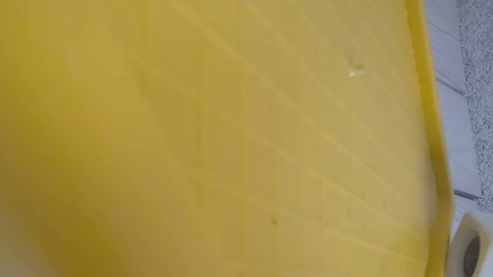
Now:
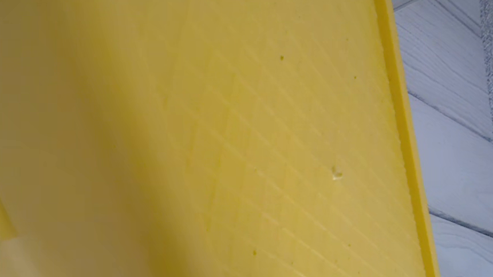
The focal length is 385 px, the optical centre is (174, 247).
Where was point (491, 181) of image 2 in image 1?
[463, 138]
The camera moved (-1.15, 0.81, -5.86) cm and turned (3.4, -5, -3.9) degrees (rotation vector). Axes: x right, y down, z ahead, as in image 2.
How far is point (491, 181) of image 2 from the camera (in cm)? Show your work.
In image 1: (463, 138)
Lens distortion: small, but non-square pixels can throw off triangulation
Depth by eye ≈ 52.5 cm
